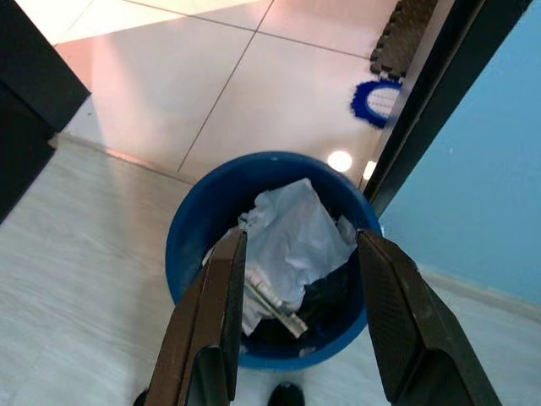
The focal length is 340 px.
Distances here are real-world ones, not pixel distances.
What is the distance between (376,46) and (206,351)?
1014 millimetres

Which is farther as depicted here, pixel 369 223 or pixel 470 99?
pixel 369 223

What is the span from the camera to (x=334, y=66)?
922mm

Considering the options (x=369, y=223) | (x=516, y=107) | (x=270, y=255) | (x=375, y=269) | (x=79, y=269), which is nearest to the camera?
(x=375, y=269)

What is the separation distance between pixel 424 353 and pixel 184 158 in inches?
32.34

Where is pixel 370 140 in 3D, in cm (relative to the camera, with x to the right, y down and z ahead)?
(24.0, -14.4, 83.2)

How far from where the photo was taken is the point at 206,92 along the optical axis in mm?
912

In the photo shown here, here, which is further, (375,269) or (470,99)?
(470,99)

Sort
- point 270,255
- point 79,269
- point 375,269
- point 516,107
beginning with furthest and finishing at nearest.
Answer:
point 79,269 > point 270,255 > point 516,107 > point 375,269

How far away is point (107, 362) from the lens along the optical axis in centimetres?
66.8

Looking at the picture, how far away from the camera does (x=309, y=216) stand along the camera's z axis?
1.614 feet

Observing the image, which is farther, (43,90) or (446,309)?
(43,90)

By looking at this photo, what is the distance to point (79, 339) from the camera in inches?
27.12

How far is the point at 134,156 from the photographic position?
852 mm

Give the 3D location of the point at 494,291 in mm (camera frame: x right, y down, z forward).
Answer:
(390, 160, 599)

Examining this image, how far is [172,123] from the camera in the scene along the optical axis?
88.1 cm

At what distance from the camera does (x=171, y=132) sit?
2.860 feet

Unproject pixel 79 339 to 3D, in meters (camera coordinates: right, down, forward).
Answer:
(-0.391, 0.282, 0.689)

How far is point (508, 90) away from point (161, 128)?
789mm

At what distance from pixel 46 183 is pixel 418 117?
0.874 metres

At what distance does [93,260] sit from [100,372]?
0.756 ft

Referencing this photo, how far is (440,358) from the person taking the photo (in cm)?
6.7

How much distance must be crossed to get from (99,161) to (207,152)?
275mm
